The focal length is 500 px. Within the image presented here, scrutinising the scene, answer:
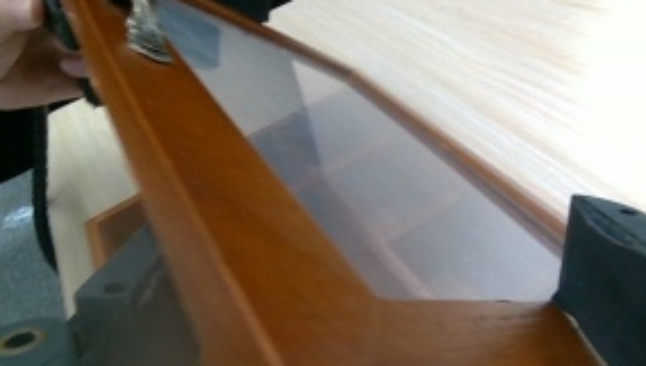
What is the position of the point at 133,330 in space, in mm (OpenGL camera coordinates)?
(-26, -20, -69)

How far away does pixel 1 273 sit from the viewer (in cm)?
153.2

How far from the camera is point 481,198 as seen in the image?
0.945 ft

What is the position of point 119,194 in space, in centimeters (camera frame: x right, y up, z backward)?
(-16.5, -1.0, -41.0)

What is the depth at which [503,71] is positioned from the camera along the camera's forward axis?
40.5 cm

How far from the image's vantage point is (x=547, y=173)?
315 millimetres

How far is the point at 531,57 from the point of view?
0.41 metres

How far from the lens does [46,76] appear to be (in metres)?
0.34

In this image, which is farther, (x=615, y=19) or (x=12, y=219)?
(x=12, y=219)

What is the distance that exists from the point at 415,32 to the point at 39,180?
37.0 centimetres

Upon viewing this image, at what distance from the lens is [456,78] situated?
1.360ft

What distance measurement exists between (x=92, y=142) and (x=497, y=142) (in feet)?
1.21

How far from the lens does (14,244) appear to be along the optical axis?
5.334 feet

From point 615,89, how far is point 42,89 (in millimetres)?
407

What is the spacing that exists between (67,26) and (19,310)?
1.43 metres

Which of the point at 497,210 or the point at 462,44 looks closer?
the point at 497,210

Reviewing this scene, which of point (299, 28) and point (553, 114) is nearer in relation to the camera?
point (553, 114)

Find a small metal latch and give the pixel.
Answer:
(142,28)
